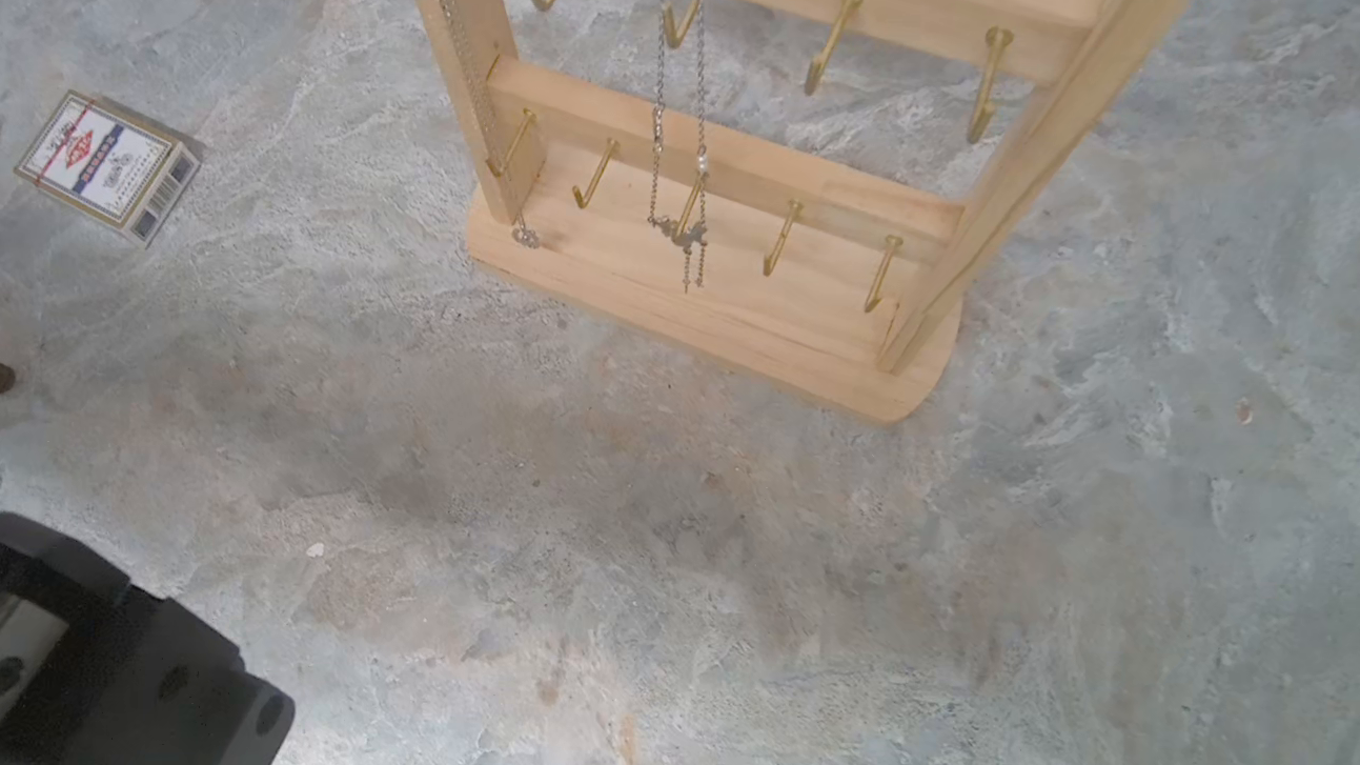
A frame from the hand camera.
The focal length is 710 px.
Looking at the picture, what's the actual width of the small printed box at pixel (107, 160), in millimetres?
Roughly 62 mm.
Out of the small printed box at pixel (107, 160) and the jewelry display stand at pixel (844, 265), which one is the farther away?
The small printed box.
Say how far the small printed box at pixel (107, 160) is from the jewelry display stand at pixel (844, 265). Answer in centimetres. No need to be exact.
Roughly 43 cm.
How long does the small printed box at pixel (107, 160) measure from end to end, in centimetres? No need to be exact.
Roughly 9 cm.
